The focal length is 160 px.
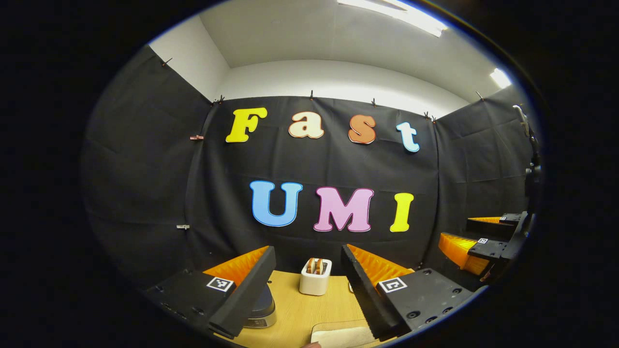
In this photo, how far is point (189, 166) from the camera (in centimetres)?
90.3

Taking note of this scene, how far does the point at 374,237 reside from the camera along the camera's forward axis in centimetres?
88.1

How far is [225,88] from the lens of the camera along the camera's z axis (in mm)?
1269

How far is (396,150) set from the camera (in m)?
0.966

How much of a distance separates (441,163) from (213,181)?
5.497 feet

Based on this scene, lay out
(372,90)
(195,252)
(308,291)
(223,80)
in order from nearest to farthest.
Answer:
1. (308,291)
2. (195,252)
3. (372,90)
4. (223,80)

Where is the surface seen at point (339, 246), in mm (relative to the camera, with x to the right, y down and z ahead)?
(162, 489, 878)

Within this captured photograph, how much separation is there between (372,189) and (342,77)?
1.235m

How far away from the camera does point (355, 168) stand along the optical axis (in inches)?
37.99

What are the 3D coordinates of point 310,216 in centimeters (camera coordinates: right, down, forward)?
(-1.8, 27.0, 92.3)

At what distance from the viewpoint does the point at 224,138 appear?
3.354ft

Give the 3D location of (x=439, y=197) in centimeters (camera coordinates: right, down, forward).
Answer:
(92.3, 16.8, 85.1)

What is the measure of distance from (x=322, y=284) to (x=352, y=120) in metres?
1.143

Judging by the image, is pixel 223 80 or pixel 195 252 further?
pixel 223 80

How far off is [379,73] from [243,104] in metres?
1.435

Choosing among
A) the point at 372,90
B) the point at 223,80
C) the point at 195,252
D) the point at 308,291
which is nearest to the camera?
the point at 308,291

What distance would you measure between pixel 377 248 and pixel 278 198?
74.5 cm

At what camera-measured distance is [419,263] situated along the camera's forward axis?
81.2 centimetres

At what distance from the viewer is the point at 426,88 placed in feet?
3.760

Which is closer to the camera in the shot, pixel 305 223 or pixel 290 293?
pixel 290 293

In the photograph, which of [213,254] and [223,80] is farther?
[223,80]

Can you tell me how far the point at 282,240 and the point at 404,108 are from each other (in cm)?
153.9

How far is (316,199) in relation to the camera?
94.2cm
